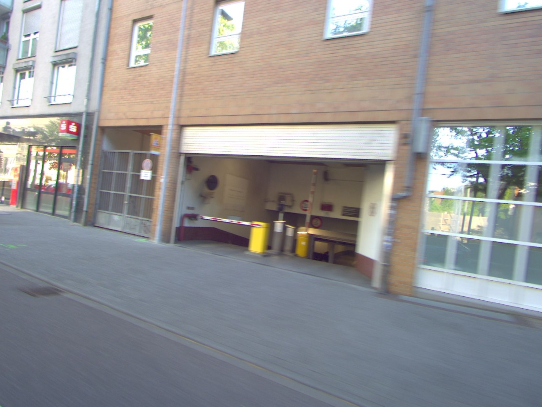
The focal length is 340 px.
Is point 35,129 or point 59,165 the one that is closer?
point 59,165

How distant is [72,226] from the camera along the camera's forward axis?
12394mm

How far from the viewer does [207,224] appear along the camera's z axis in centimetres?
1366

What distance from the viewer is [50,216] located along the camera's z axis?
45.1 feet

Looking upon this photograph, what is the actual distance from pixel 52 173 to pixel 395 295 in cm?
1522

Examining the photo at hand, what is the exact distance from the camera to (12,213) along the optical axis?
13.1m

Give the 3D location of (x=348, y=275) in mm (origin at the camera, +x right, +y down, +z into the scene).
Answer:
(2177, 1945, 9548)

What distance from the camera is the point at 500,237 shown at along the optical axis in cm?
738

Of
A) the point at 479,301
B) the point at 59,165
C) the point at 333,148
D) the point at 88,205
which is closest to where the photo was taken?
the point at 479,301

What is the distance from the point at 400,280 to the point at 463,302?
4.22 ft

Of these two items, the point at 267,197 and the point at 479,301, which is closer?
the point at 479,301

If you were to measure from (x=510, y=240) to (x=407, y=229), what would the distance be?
1946 millimetres

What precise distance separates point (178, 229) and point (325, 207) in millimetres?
7741

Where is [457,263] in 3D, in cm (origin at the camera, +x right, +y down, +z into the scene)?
(410, 128, 765)

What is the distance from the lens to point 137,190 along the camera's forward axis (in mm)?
14960

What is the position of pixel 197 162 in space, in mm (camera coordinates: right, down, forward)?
(-2818, -1520, 12789)

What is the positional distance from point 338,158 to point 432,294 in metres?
3.80

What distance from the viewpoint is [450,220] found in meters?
7.81

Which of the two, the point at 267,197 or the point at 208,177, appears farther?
the point at 267,197

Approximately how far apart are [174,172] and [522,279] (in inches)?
378

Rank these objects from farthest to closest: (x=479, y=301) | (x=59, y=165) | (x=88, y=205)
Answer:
(x=59, y=165)
(x=88, y=205)
(x=479, y=301)

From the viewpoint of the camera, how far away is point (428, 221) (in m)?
7.98

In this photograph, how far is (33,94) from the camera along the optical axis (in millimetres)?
15364
